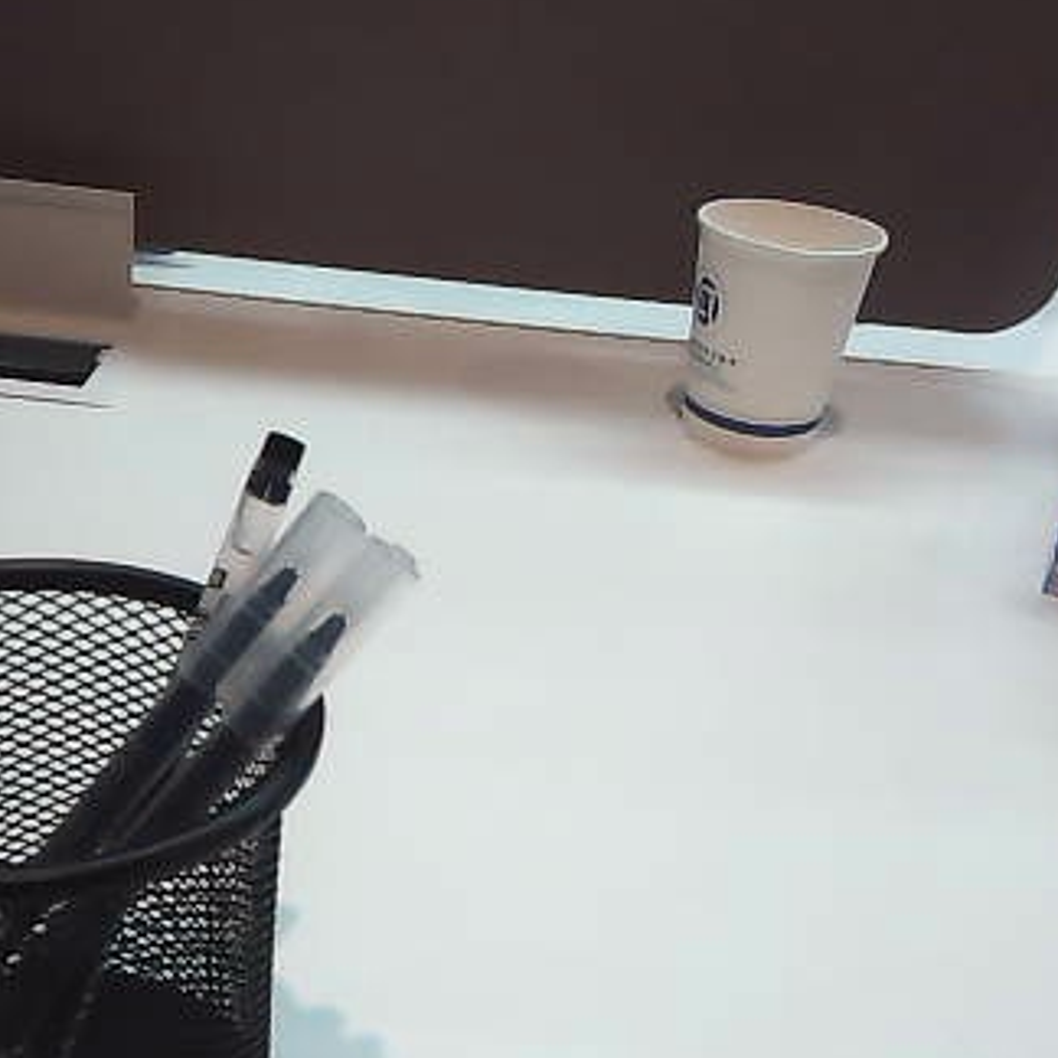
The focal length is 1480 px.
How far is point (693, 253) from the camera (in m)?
0.682
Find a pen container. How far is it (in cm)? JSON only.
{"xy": [34, 1033], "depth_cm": 21.5}
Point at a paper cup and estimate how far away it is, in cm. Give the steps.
Position in the image: (782, 266)
Endpoints: (772, 448), (795, 204)
Span in pixels = √((795 − 772)² + (448 − 204)²) = 245 px
Actual span ≈ 9.7 cm
Depth = focal length × actual span / span in pixels = 1480 × 9.7 / 245 = 58.6 cm
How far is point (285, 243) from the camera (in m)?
0.689
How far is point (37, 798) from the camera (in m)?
0.276
